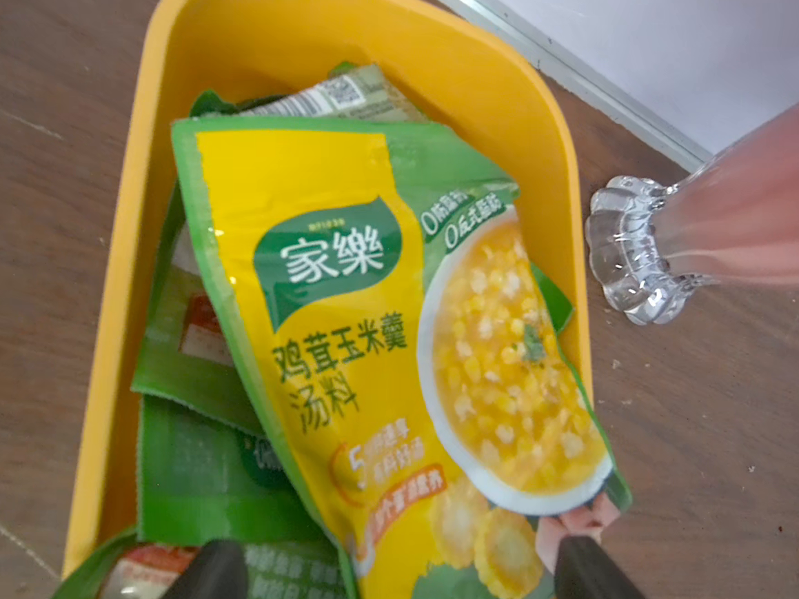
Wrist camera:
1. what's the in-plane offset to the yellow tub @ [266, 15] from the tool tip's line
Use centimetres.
left: 4.3; up: 9.4
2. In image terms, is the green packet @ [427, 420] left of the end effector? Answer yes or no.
no
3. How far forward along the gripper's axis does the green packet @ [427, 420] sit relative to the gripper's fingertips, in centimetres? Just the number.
4.2
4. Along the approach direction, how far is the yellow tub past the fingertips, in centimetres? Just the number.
12.9
